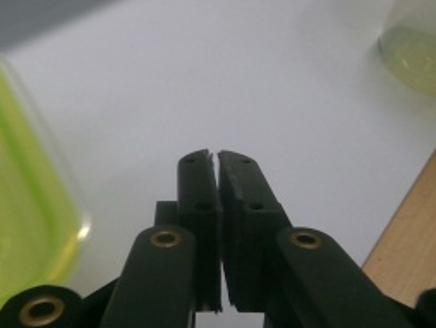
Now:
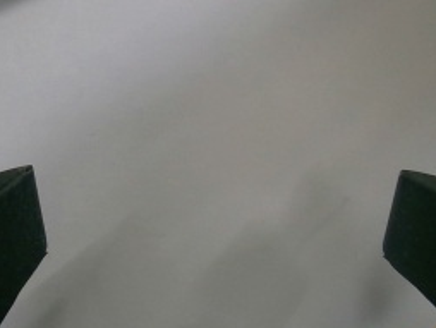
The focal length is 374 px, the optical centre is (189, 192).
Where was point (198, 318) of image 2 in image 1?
out of view
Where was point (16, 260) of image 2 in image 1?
on the gripper
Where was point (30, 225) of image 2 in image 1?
on the gripper
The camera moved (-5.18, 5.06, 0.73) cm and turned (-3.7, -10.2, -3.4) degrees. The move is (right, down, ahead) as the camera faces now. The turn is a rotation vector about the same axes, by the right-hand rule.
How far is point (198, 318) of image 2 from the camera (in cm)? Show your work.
Same point in image 1: out of view, so can't triangulate
Depth by eye ≈ 11.3 cm
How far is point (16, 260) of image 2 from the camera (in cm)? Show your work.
Same point in image 1: it moves with the camera, so can't triangulate
Depth by eye ≈ 8.1 cm
